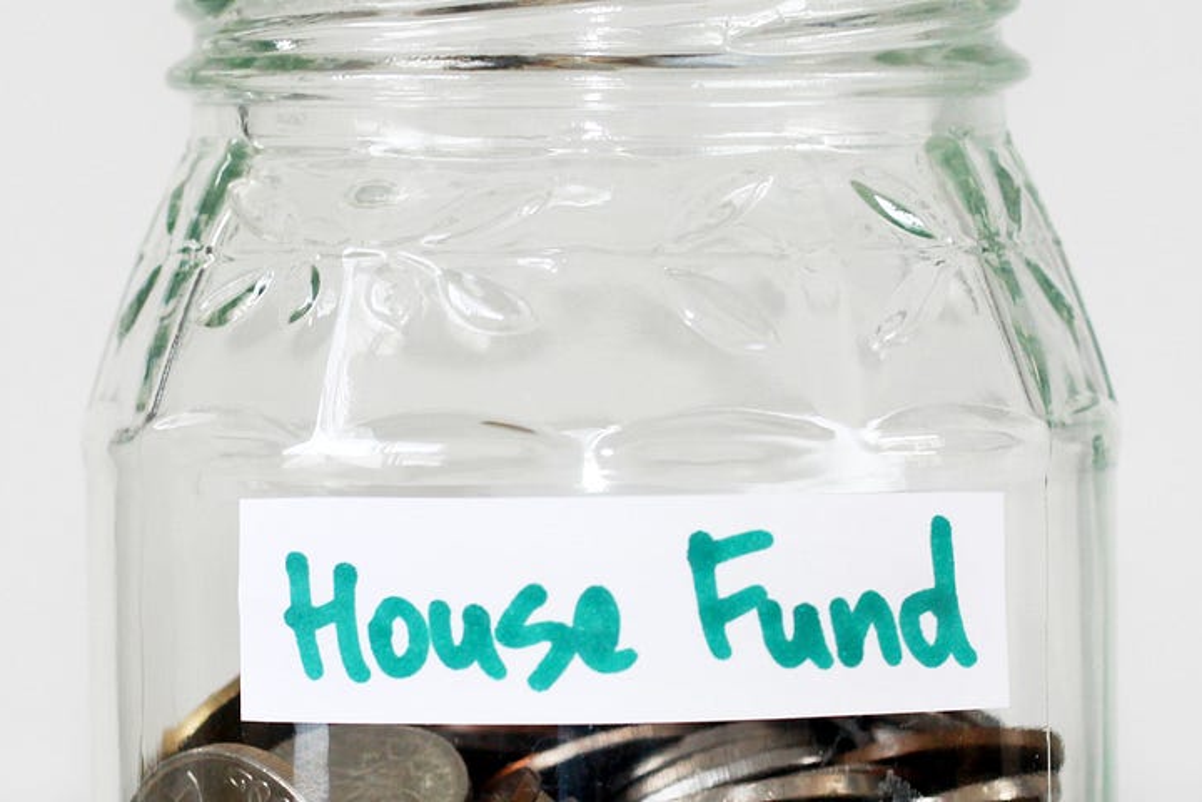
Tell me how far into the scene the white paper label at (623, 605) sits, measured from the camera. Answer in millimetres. 329 millimetres, roughly.
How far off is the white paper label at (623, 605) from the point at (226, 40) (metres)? About 0.064 metres apart.
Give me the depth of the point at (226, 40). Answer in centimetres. I'd estimate 35.5 centimetres.
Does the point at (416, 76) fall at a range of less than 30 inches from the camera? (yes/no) Yes.
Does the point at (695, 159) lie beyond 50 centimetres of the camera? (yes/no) No.
